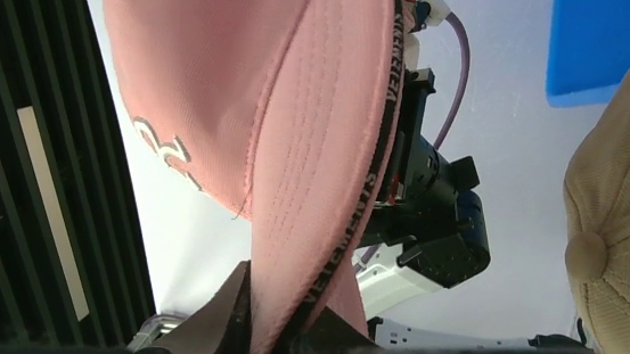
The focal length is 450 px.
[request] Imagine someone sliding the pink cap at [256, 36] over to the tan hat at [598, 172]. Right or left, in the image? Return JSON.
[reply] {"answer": "right"}
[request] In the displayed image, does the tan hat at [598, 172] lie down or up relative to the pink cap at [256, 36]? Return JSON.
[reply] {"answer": "down"}
